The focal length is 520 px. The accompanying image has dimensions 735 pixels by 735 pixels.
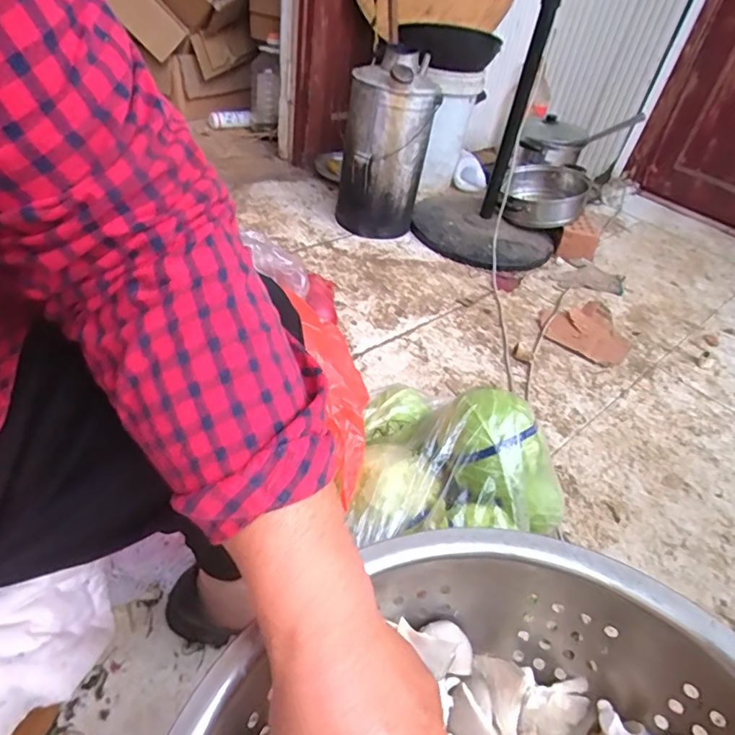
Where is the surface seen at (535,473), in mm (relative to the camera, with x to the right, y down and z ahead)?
(216, 136, 668)

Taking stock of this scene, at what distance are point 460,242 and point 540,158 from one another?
400 millimetres

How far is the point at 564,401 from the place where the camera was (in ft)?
3.320

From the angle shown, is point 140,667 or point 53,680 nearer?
point 53,680

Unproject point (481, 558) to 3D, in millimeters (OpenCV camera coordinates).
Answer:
(76, 128, 349)

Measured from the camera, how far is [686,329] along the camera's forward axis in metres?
1.225

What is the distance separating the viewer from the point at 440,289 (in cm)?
124.3

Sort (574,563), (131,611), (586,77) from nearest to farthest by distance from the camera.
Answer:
(574,563), (131,611), (586,77)

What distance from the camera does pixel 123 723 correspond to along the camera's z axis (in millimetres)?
540

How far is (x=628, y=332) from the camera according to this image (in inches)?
47.65

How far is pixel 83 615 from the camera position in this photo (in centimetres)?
44.5

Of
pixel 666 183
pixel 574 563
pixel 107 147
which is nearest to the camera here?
pixel 107 147

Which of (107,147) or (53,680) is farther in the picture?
(53,680)

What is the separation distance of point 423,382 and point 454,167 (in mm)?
853

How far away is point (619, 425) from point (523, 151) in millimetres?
883

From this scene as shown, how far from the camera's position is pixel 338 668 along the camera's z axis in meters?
0.223

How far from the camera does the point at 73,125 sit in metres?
0.191

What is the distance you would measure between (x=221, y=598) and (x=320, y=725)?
1.255 ft

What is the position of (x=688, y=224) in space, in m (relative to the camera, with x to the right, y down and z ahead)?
(0.996, -0.443, 1.612)

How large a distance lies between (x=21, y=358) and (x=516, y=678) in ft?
1.207

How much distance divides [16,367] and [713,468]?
1039 mm

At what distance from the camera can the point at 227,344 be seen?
9.27 inches

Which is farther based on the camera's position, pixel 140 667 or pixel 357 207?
pixel 357 207
